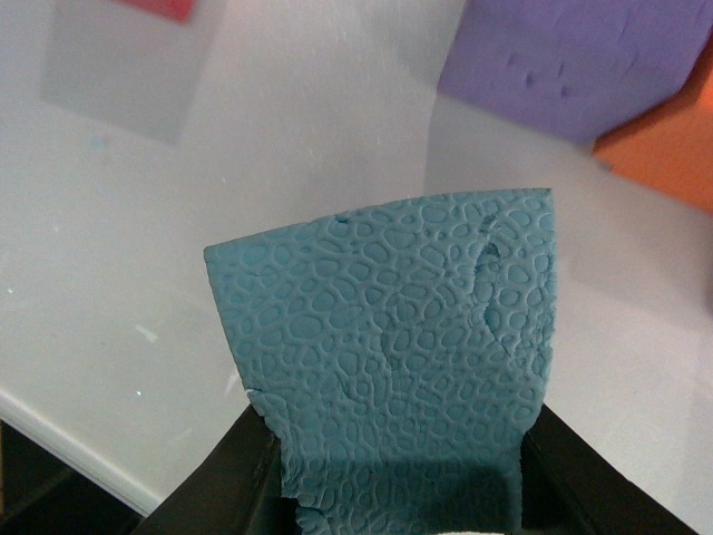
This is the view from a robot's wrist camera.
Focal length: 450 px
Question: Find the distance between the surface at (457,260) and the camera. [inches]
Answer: 3 inches.

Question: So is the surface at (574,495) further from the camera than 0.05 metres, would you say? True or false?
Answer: True.

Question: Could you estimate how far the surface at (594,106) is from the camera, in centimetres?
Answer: 14 centimetres.

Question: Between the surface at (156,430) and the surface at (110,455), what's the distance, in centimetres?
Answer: 2 centimetres.

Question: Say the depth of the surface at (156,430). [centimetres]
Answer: 19 centimetres.

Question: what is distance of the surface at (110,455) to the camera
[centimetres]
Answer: 19 centimetres.

